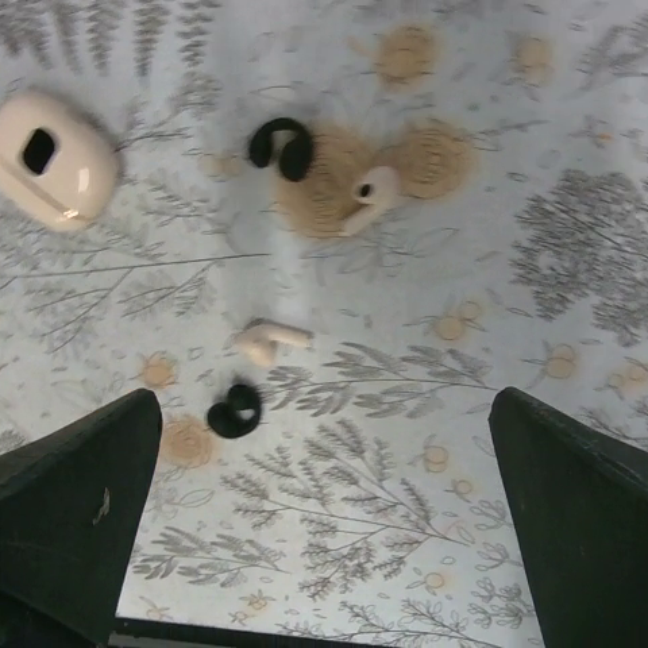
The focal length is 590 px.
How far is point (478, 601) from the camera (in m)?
0.284
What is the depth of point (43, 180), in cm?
23.0
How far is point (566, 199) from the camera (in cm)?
22.0
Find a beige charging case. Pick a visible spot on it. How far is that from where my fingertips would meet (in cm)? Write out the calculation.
Where the fingertips would meet: at (325, 402), depth ≈ 14.9 cm
Beige charging case: at (50, 158), depth ≈ 22.8 cm
Forward = object depth - fingertip depth = 22.8 - 14.9 = 7.9 cm
Right of the fingertips ≈ -10.8 cm
Down from the fingertips ≈ -8.6 cm
Straight-line distance = √(forward² + right² + down²) = √(7.9² + (-10.8)² + (-8.6)²) = 15.9 cm
